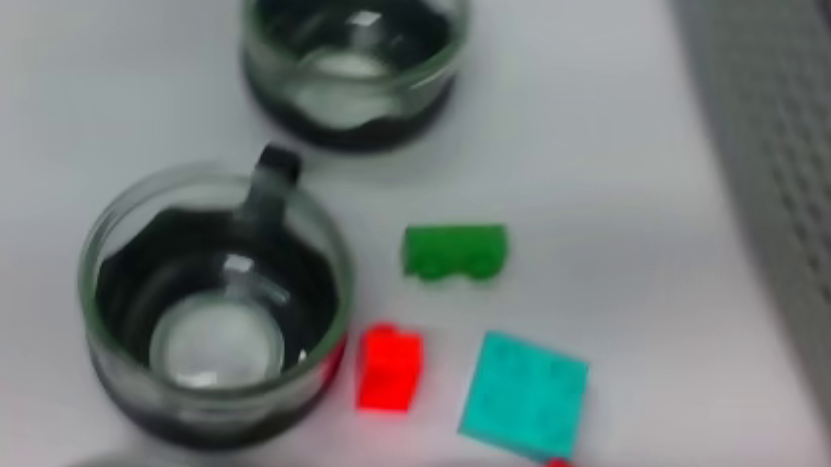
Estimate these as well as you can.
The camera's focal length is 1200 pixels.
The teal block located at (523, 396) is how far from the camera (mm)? 348 millimeters.
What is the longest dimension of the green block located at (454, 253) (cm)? 3.3 centimeters.
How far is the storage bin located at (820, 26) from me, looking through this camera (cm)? 33.9 centimeters.
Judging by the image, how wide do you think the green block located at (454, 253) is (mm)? 16 millimeters.
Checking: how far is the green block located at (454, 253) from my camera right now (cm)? 37.0 centimeters.
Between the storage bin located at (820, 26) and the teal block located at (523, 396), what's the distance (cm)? 13.3 centimeters.
